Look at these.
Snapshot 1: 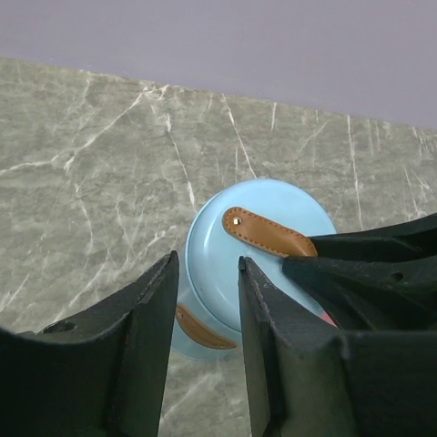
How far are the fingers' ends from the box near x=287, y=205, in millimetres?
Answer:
110 mm
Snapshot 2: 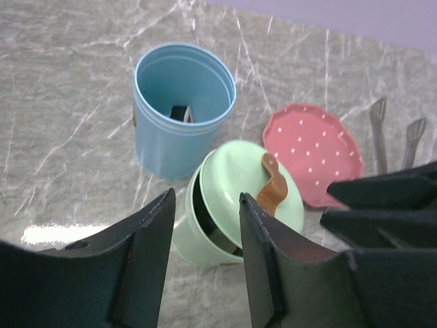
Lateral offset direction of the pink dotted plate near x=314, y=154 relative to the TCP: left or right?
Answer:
right
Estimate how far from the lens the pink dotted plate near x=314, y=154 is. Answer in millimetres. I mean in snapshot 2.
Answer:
475 mm
